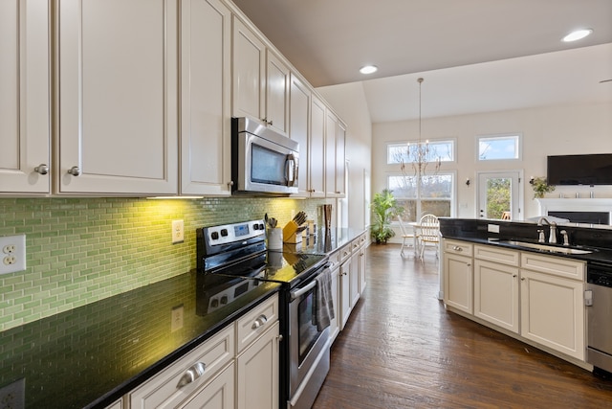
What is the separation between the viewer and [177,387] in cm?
88

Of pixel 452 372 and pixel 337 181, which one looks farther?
pixel 337 181

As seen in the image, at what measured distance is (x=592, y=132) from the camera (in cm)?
666

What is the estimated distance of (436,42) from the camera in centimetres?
238

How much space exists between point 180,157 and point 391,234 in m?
7.67

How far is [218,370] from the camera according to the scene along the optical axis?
105cm

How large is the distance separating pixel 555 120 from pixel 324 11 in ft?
24.7

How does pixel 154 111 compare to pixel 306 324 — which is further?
pixel 306 324

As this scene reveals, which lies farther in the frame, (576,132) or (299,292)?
(576,132)

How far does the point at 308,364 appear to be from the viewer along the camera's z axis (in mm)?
1779

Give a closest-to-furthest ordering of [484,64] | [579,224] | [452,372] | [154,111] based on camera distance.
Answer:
[154,111] < [452,372] < [579,224] < [484,64]

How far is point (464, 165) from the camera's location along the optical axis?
25.0ft

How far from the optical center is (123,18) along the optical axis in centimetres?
97

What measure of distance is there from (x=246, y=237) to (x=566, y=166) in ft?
25.4

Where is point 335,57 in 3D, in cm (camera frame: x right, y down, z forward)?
(26, -131, 264)

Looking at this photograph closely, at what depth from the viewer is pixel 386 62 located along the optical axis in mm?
2734

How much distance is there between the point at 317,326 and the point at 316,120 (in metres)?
1.88

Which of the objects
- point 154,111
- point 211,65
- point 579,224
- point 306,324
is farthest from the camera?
point 579,224

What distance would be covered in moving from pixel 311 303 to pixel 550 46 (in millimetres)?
2794

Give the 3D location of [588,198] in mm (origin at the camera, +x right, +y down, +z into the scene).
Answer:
(6133, -125, 6434)

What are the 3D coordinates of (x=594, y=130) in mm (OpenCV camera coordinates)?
(6459, -1650, 6641)

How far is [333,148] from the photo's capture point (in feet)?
11.4

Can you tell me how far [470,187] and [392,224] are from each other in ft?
7.22
